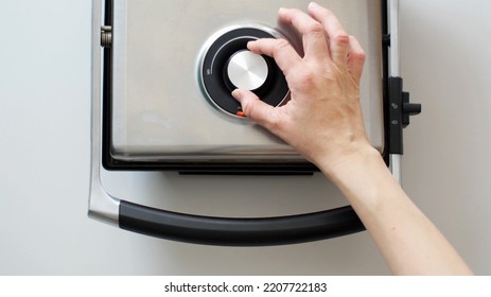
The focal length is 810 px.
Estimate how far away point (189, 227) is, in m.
0.793
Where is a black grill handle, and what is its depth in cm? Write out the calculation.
Pixel: (238, 226)
Edge pixels: (119, 224), (363, 228)
Apparent span = √((363 - 119)² + (228 - 224)²) = 244 px
Actual span ≈ 23.8 cm
Distance = focal length · actual span / apparent span = 810 · 23.8 / 244 = 79.0 cm
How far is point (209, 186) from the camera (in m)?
0.900
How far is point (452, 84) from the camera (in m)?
0.905
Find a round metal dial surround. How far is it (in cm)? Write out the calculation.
Pixel: (221, 64)
Edge pixels: (207, 41), (280, 103)
Apparent span = √((280 - 207)² + (103 - 41)²) = 96 px
Actual span ≈ 9.2 cm
Distance = focal length · actual span / apparent span = 810 · 9.2 / 96 = 77.6 cm
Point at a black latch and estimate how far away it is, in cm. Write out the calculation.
Pixel: (399, 114)
Edge pixels: (397, 153), (400, 77)
Apparent span = √((400 - 397)² + (153 - 77)²) = 76 px
Actual span ≈ 7.5 cm
Distance = focal length · actual span / apparent span = 810 · 7.5 / 76 = 79.9 cm
